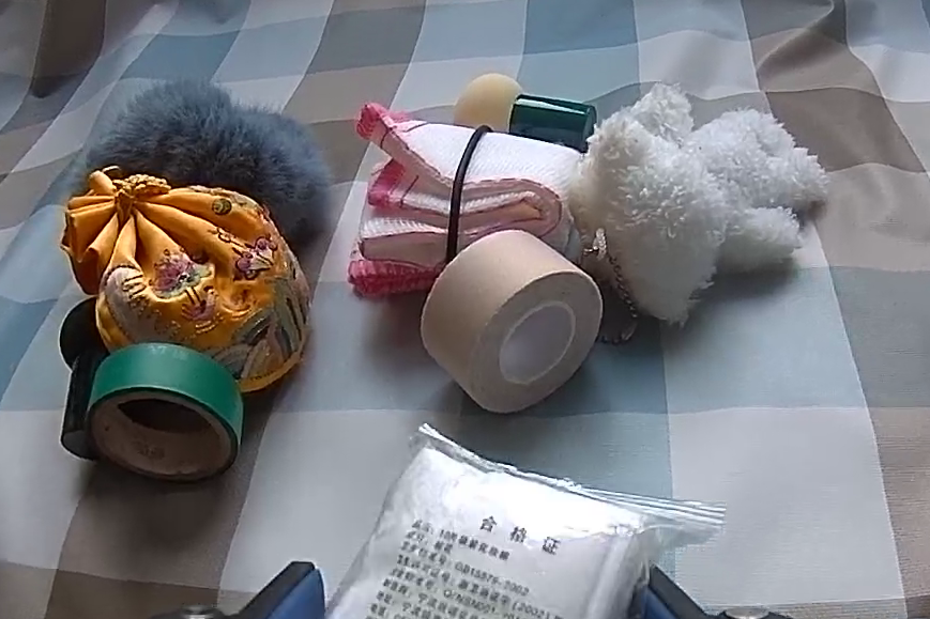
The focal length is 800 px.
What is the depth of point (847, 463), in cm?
21.1
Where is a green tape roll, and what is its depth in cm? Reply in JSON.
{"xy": [170, 396], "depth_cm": 21.0}
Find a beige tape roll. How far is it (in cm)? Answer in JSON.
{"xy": [508, 313], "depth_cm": 21.5}
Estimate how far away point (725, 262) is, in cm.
25.6
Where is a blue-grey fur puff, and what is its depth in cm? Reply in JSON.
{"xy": [182, 130], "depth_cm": 26.3}
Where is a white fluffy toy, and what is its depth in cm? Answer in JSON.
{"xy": [687, 202], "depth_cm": 23.3}
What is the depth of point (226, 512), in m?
0.23
